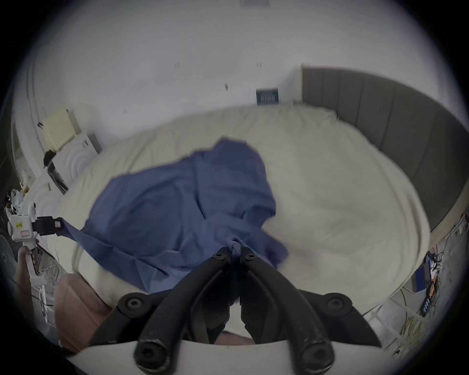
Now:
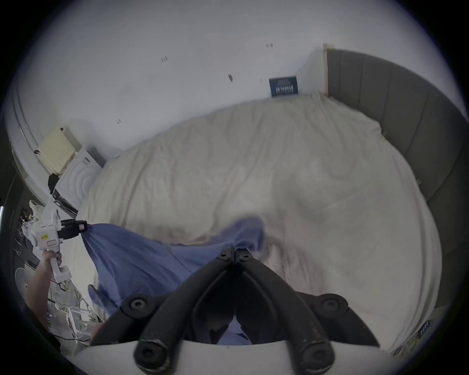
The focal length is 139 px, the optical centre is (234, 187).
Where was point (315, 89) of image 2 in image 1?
[291, 98]
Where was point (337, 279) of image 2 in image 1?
[304, 185]
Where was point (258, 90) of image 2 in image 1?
[246, 98]
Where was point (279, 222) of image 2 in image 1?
[256, 156]
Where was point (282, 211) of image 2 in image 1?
[258, 151]
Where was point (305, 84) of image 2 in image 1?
[285, 95]
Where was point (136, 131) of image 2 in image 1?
[138, 122]
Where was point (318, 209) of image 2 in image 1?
[283, 151]
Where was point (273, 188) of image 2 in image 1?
[252, 143]
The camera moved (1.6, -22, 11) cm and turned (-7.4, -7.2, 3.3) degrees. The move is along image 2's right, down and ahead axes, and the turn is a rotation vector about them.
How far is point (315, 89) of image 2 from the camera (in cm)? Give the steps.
Same point in image 1: (291, 98)
Lens distortion: too large to triangulate
Depth by eye ~ 65.8 cm
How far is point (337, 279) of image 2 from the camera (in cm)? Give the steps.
Same point in image 1: (304, 185)
Lens distortion: too large to triangulate
Depth by eye ~ 16.9 cm
